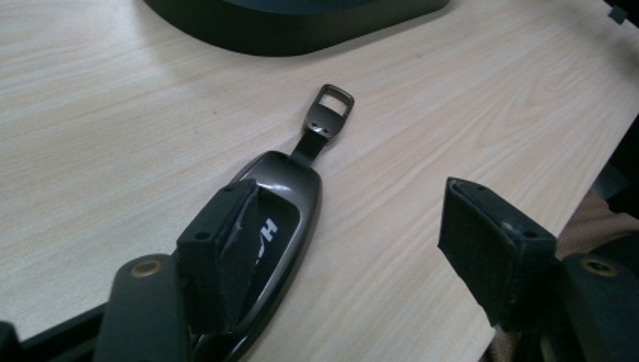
Measured in 3D, the distance from the spot at pixel 79,233 to the dark car key fob at pixel 282,227 is 7.7 cm.
Measured from the camera, the closer of the spot at pixel 127,85 and the spot at pixel 79,233 is the spot at pixel 79,233.
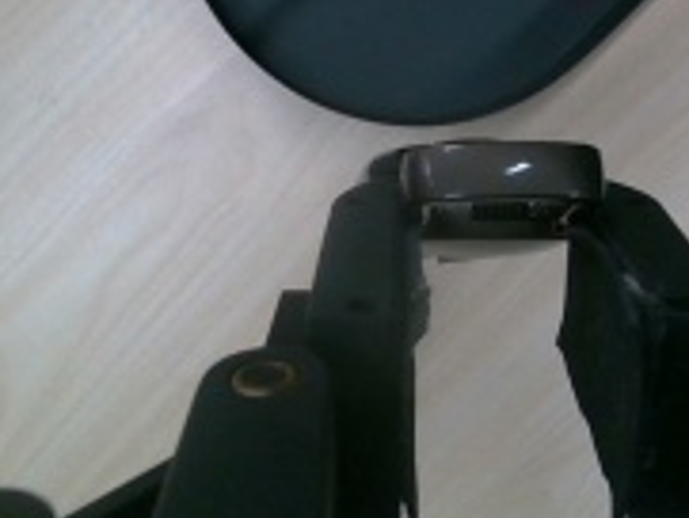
Measured in 3D, the distance from the spot at pixel 230,310 to the spot at pixel 565,81 is 14.3 cm.
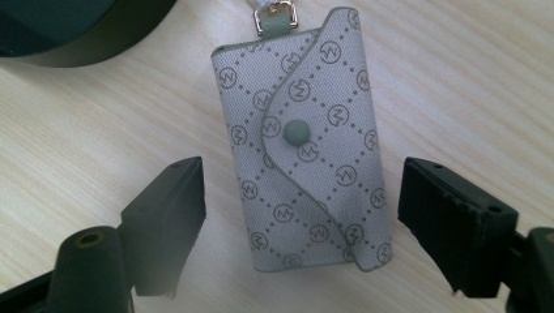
Measured in 3D, the distance from the spot at pixel 15,47 to the grey key pouch at pixel 303,131 is 15.0 cm.
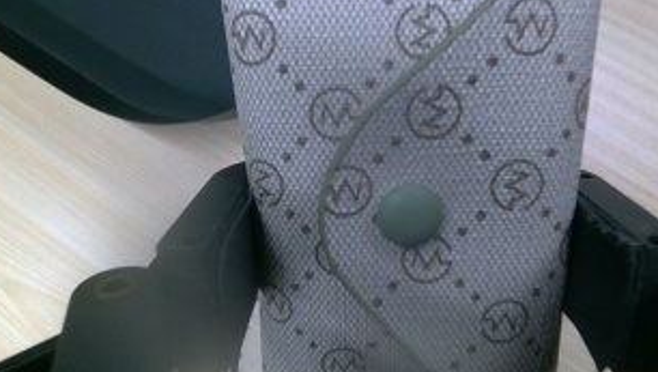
Measured in 3D, the distance from the grey monogram-patterned fabric key pouch at pixel 420,166 to the spot at pixel 29,198 is 23.1 cm.
